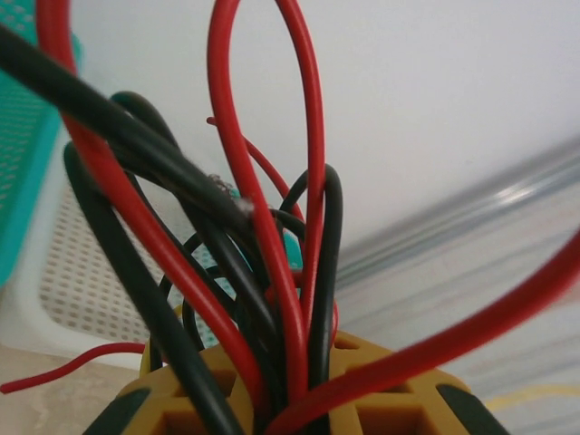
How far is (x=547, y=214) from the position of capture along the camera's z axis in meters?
0.810

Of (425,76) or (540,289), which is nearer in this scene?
(540,289)

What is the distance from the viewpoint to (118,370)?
0.374m

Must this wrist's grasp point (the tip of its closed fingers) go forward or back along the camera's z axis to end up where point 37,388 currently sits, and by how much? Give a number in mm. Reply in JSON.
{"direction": "forward", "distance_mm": 206}

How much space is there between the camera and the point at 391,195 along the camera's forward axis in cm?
87.9

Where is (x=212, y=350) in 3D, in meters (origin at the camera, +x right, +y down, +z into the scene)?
(-0.017, 0.030, 0.079)

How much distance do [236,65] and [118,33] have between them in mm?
174

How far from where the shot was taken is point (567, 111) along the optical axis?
77.7cm

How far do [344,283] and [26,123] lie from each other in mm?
815

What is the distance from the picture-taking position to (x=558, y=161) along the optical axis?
852mm

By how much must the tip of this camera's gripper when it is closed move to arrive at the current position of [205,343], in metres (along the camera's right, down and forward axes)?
(-0.100, 0.122, 0.337)

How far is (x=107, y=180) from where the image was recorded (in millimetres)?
54

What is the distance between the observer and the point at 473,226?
88.2 cm

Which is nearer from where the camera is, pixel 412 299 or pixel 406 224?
pixel 412 299

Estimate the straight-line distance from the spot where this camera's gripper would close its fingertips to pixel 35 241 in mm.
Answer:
234

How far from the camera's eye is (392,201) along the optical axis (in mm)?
900

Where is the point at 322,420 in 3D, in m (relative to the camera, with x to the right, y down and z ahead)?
(0.006, 0.035, 0.060)

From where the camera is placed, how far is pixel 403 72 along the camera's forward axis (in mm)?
626

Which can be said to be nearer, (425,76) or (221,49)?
(221,49)

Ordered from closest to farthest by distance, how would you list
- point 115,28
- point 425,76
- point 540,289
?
point 540,289, point 115,28, point 425,76

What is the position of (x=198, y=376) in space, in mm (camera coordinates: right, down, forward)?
(-13, 24, 53)

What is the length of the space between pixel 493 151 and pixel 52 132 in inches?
34.46

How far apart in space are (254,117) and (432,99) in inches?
13.72

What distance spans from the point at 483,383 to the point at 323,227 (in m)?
0.824

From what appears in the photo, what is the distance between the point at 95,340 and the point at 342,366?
24.1 cm

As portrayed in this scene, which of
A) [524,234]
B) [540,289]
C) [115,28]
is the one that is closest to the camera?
[540,289]

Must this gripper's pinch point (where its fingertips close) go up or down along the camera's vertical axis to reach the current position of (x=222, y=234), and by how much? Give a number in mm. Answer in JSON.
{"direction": "up", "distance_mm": 31}
